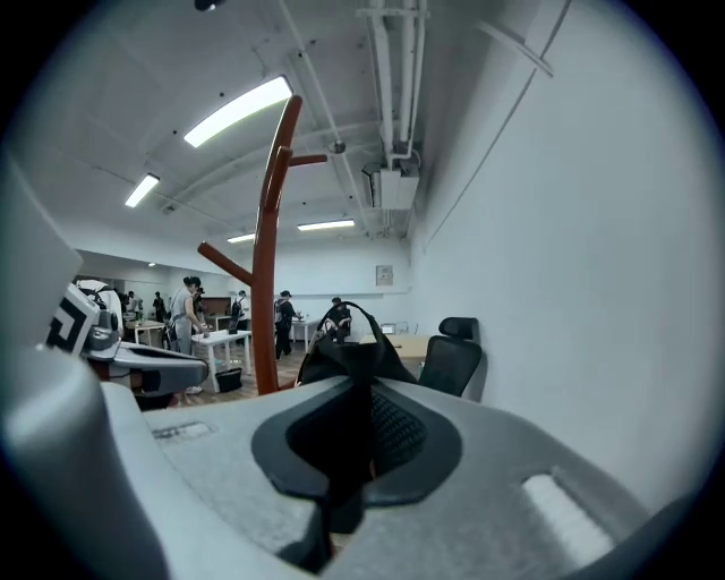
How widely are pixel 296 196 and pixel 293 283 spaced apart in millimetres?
2486

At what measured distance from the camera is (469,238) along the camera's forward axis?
1.21 meters

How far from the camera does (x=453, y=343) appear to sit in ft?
3.77

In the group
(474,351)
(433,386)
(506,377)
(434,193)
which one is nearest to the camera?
(506,377)

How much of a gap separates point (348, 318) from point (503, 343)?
10.922 feet

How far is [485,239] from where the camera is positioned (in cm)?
98.0

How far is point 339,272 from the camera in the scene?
4738 mm

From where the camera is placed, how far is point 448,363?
1.11 meters

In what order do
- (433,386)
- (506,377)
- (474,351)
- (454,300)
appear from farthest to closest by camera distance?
(454,300) > (433,386) > (474,351) > (506,377)

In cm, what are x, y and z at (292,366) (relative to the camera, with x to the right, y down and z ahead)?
(-140.7, 146.7, 299.3)

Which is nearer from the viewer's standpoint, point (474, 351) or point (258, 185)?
point (474, 351)

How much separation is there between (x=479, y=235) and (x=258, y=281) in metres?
1.33

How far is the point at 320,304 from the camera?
15.680 ft

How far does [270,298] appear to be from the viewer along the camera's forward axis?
217mm

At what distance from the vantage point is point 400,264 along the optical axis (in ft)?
15.28

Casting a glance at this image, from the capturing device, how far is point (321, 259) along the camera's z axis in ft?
15.65

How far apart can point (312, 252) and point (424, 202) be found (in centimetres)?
335.9

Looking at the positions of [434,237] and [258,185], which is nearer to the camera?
[434,237]

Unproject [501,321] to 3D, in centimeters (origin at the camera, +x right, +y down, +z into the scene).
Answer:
(77.6, 17.6, 82.1)

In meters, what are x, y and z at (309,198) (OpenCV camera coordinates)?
(-1.188, -1.951, 3.279)

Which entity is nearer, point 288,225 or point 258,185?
point 258,185

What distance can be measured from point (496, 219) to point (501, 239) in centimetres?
13.3

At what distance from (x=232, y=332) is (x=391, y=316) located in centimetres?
366.7
